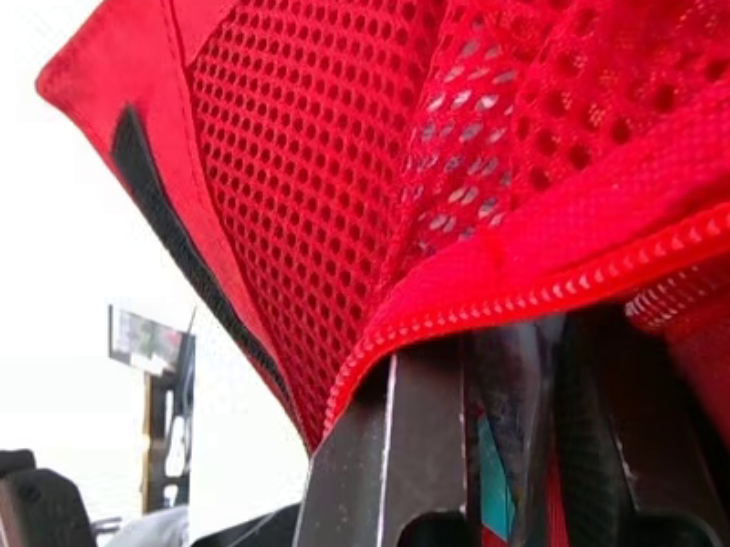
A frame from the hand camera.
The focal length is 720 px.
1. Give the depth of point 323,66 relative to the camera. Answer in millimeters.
Maybe 141 mm.
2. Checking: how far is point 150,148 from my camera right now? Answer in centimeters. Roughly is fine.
The depth is 18 cm.
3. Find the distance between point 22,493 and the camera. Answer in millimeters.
Somewhere near 152 mm.
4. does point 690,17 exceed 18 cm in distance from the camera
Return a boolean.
False
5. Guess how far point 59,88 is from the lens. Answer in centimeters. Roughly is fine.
Maybe 20 cm.
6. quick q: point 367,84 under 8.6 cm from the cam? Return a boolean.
False
